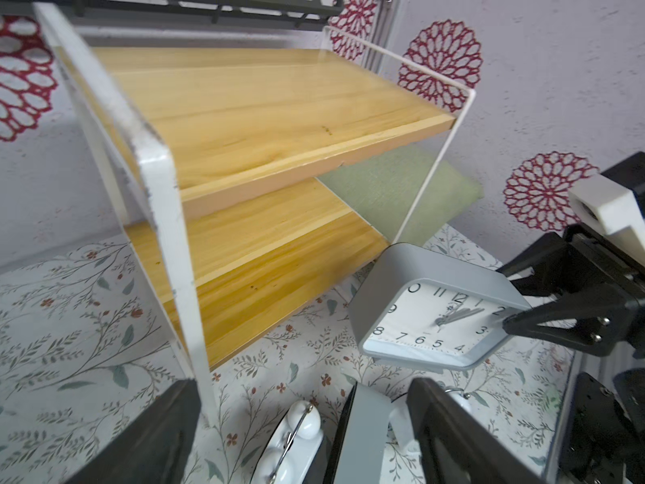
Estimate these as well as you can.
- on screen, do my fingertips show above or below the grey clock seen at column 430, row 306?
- Below
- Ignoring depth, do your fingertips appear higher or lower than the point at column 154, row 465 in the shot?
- Higher
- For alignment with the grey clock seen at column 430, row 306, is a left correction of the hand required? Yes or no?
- No
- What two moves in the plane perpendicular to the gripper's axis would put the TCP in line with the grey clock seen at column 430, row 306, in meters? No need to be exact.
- 0.10 meters right; 0.07 meters down
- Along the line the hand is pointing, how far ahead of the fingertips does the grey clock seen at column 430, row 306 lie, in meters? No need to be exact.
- 0.12 meters
